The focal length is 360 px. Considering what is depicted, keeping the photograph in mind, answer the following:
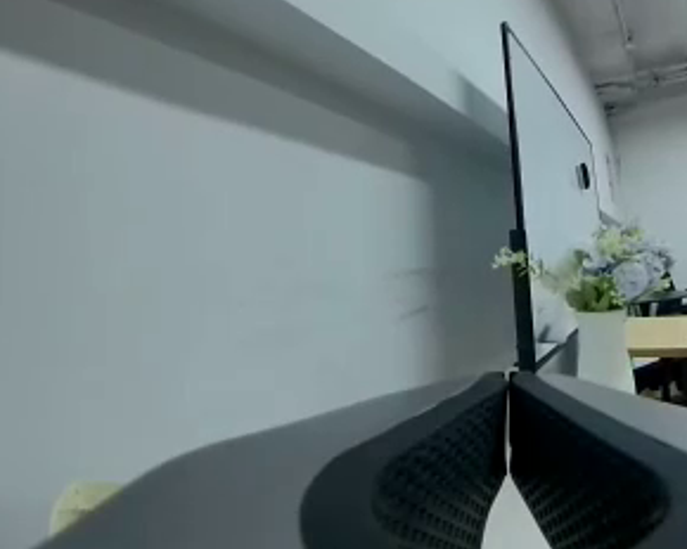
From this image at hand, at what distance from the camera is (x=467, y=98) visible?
929mm

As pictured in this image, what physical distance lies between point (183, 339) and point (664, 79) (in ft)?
16.063

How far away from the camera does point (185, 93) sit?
0.602 m

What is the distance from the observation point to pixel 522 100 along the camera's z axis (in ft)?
2.642

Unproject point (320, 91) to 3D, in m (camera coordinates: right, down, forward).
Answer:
(-0.074, -0.408, 0.786)

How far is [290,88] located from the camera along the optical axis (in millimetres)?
736

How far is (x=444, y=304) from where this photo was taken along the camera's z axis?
1080mm

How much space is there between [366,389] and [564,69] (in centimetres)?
256.8

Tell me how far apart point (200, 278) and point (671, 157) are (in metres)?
4.993

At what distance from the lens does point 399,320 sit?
0.949 meters

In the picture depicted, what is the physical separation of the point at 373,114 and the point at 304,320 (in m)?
0.533

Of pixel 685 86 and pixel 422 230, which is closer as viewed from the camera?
pixel 422 230

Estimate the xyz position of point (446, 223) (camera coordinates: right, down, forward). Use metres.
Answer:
(0.316, -0.156, 1.103)

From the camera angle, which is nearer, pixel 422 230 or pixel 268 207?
pixel 268 207

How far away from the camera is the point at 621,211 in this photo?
3.540 meters

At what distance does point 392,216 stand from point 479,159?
563 mm

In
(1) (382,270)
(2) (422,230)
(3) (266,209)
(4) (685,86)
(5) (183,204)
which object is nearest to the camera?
(5) (183,204)

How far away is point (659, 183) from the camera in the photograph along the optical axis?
123.48 inches

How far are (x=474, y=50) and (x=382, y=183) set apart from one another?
0.597m

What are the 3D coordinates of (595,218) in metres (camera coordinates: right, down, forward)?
(1.246, -0.243, 1.484)

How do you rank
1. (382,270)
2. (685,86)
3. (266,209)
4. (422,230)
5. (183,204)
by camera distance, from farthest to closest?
(685,86), (422,230), (382,270), (266,209), (183,204)

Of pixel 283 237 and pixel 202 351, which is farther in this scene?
pixel 283 237

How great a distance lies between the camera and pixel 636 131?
129.91 inches
